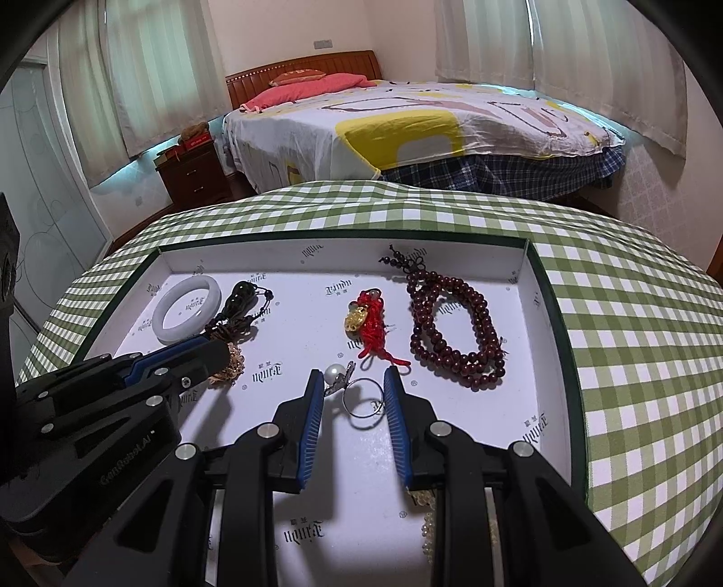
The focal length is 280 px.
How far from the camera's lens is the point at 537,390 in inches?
4.60

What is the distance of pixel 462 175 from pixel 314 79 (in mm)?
1833

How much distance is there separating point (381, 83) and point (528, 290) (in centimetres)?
237.7

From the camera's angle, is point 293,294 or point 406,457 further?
point 293,294

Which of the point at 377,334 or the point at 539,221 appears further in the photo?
the point at 539,221

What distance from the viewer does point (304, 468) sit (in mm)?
70

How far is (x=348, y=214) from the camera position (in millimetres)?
243

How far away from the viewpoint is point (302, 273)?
208mm

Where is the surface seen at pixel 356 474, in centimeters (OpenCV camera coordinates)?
(0.2, 7.4, 10.9)

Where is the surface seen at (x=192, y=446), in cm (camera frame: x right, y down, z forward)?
(-4.8, 4.1, 6.6)

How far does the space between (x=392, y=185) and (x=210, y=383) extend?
314 mm

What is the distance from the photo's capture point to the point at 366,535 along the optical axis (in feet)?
0.291

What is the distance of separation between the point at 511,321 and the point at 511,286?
0.031 meters

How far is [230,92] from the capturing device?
4.928ft

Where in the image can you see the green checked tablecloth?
(610, 294)

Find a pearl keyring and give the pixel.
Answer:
[357, 391]

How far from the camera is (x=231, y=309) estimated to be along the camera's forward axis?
0.181m

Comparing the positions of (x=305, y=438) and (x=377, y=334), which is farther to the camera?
(x=377, y=334)

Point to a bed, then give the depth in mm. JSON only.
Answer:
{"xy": [407, 122], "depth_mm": 340}

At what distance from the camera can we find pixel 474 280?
17.5cm

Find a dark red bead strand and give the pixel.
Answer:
(452, 325)
